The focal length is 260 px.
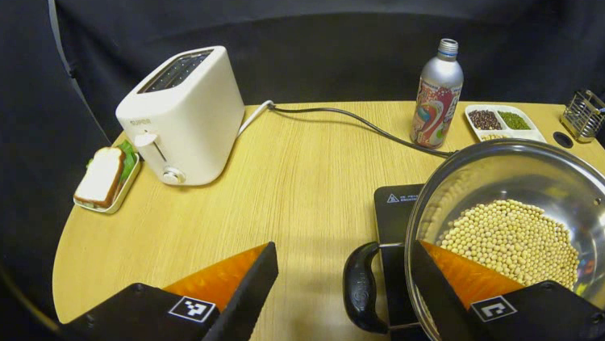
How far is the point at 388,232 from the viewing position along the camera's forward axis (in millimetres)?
226

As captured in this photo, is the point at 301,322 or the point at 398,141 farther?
the point at 398,141

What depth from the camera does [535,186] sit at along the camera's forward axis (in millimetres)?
188

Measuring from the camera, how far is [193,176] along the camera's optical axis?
34.4 centimetres

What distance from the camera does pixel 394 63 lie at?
0.478 meters

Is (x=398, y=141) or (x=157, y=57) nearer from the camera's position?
(x=398, y=141)

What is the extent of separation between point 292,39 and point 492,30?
0.450 m

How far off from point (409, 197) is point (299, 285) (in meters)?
0.158

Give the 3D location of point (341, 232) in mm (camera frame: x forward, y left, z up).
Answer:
(293, -43, -83)

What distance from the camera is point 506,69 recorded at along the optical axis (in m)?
0.439

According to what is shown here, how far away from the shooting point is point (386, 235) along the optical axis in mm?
224

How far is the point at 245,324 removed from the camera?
0.091 meters

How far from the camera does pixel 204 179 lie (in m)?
0.356

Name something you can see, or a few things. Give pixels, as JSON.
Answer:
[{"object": "pot handle", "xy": [361, 286]}]

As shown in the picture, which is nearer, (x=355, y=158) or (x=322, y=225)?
(x=322, y=225)

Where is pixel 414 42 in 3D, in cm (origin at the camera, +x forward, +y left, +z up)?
(43.4, -22.3, 29.9)

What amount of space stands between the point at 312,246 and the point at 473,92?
0.566m

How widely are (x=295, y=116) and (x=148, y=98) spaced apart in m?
0.266
